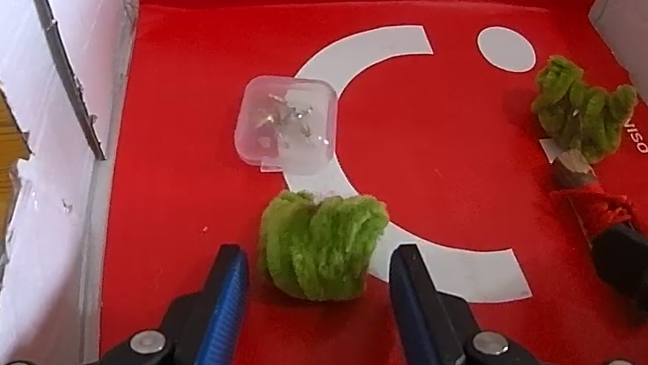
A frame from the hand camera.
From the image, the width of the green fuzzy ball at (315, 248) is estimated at 3.0 centimeters.
